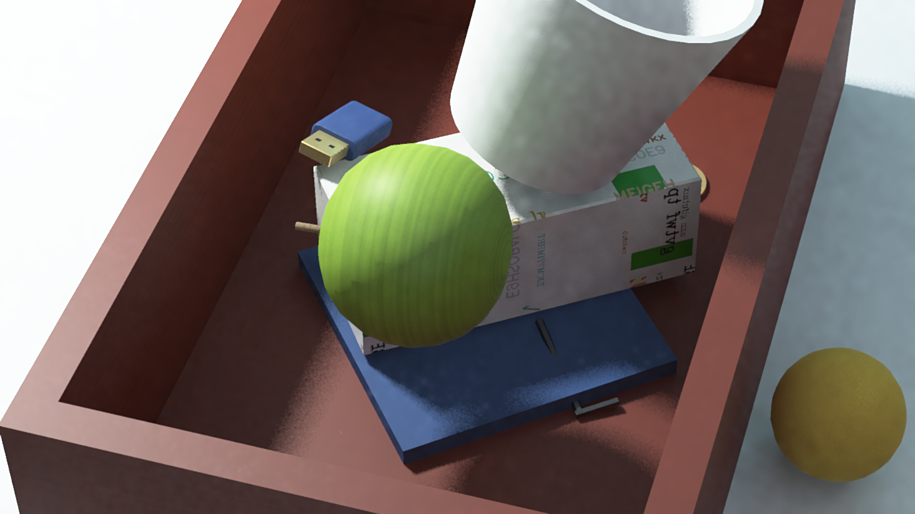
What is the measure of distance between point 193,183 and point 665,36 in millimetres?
165

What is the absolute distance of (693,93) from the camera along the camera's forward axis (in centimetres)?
87.9

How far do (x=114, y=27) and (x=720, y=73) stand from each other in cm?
23.7

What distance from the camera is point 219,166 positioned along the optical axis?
0.780 metres

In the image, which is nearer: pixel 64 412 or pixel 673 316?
pixel 64 412

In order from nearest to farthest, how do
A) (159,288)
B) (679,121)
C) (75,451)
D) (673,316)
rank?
(75,451) → (159,288) → (673,316) → (679,121)

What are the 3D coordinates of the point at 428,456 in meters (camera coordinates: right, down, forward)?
(-0.009, 0.065, 0.758)

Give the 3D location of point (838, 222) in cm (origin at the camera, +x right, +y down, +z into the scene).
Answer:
(13.6, -1.2, 83.4)

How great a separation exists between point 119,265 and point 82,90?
187mm

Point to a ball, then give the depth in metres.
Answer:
(838, 414), 0.722 metres

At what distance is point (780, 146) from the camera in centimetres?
75.3

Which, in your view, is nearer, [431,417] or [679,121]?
[431,417]

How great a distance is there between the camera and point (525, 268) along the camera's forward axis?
775 millimetres

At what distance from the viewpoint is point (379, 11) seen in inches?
35.93

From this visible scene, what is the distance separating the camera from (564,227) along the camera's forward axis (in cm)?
76.9

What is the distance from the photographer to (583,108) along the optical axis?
72.3 cm

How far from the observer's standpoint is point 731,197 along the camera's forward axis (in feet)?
2.756

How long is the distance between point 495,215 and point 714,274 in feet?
0.444
